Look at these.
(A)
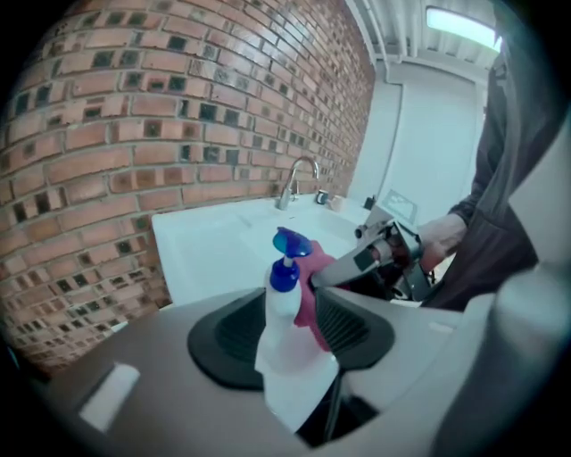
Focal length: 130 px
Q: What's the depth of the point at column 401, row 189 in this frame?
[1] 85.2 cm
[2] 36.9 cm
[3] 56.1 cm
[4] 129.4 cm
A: [4] 129.4 cm
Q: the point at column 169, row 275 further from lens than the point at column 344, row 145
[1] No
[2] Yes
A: [1] No
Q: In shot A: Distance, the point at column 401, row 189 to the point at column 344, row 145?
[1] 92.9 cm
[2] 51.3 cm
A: [1] 92.9 cm
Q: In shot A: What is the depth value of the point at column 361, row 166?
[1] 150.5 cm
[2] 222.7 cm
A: [1] 150.5 cm
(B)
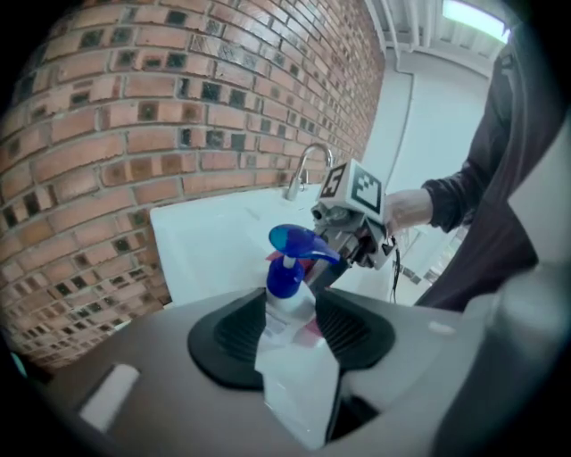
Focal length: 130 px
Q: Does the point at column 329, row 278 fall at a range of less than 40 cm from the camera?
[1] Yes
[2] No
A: [1] Yes
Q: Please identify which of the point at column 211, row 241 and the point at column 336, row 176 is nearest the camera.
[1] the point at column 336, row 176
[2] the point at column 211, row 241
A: [1] the point at column 336, row 176
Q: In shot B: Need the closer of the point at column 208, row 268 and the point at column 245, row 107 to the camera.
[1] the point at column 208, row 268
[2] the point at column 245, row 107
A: [1] the point at column 208, row 268
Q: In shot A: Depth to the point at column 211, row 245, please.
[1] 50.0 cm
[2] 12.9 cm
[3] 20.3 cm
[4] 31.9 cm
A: [4] 31.9 cm
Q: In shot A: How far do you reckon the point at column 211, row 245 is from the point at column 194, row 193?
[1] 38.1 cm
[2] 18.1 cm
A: [2] 18.1 cm
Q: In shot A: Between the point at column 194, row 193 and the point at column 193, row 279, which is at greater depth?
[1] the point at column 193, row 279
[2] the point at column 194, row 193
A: [2] the point at column 194, row 193
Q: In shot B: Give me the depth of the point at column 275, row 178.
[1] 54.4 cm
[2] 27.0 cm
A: [1] 54.4 cm
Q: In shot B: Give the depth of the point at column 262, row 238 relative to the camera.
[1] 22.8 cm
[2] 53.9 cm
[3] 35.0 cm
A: [3] 35.0 cm
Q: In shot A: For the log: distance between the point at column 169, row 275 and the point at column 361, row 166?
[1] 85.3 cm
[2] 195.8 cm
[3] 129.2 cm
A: [2] 195.8 cm
